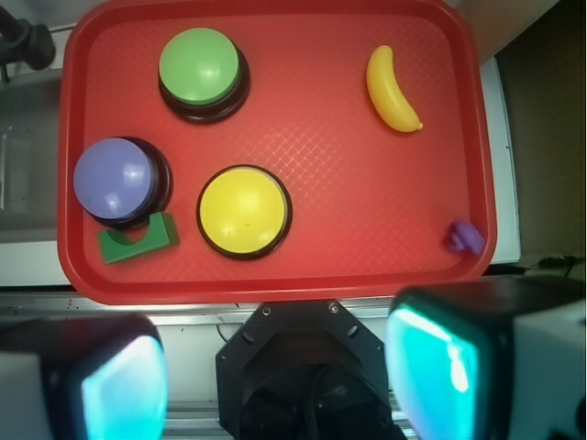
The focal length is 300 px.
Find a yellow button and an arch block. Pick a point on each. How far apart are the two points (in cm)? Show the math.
Yellow button: at (241, 212), depth ≈ 24.5 cm
Arch block: at (137, 240), depth ≈ 27.5 cm
Gap across the image ≈ 10.3 cm
Depth gap = 27.5 − 24.5 = 3.0 cm
Total distance = √(gap across the image² + depth gap²) = √(10.3² + 3.0²) = 10.7 cm
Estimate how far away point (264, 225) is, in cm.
24.7
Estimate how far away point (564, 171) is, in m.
0.24
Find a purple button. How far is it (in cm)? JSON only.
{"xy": [114, 180], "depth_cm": 24.7}
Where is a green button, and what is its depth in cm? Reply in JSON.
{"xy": [200, 67], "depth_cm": 25.2}
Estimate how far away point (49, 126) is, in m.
0.29
